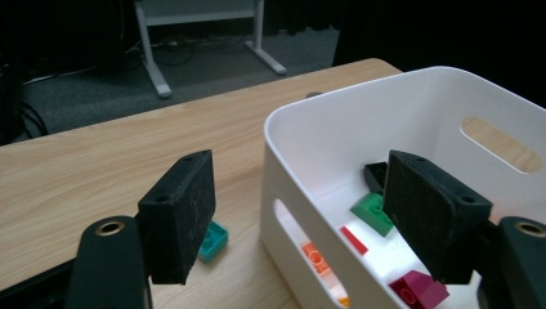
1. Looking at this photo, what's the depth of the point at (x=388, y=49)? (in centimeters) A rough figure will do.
121cm
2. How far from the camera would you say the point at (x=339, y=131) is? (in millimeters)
285mm
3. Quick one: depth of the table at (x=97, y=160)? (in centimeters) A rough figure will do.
35cm
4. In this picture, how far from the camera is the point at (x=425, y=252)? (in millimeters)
79mm
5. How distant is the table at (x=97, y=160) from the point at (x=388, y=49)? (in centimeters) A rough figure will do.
121cm
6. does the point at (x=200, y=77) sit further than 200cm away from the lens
Nope
